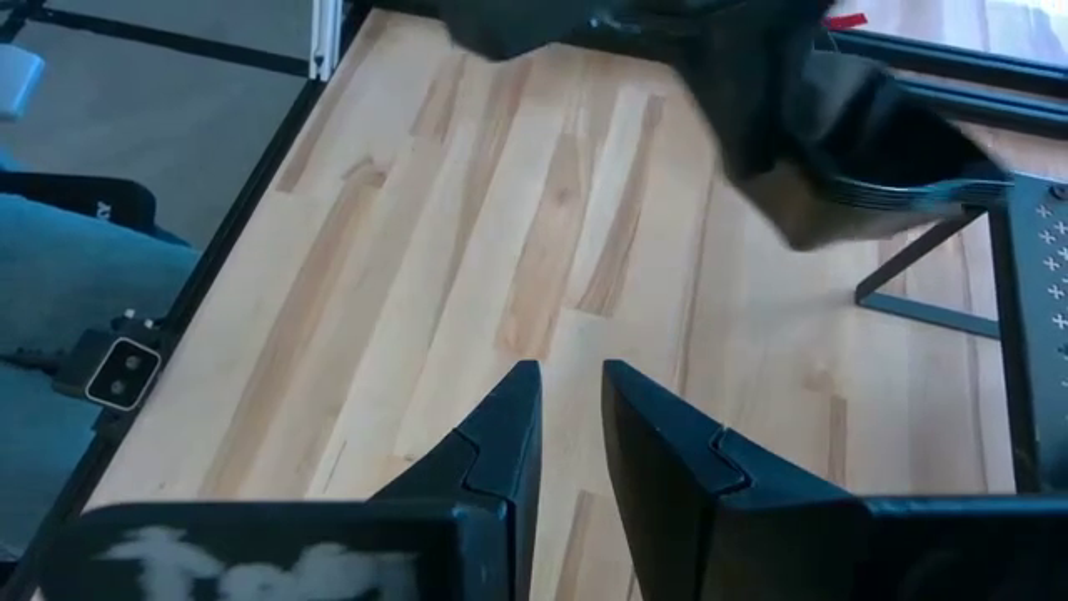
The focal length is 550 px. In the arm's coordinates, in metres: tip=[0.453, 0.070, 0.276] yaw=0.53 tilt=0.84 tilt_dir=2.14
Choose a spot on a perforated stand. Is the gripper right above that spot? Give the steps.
Perforated stand: at (1028, 222)
Where the gripper would land: (566, 522)
Gap right in the image ≈ 0.242 m
Gap up in the image ≈ 0.130 m
Image right, in the arm's axes = (cos(yaw), sin(yaw)) = (cos(0.53), sin(0.53)) = (0.863, 0.506)
Image up, in the arm's axes = (-sin(yaw), cos(yaw)) = (-0.506, 0.863)
Move = gap right · image right + gap up · image up = 0.242 · (0.863, 0.506) + 0.130 · (-0.506, 0.863) = (0.143, 0.235) m
Goal = tip + move = (0.453, 0.070) + (0.143, 0.235) = (0.596, 0.305) m
Distance to move = √(0.143² + 0.235²) = 0.275 m
Lined up (within 0.02 m)? 0.275 ≥ 0.02, so no
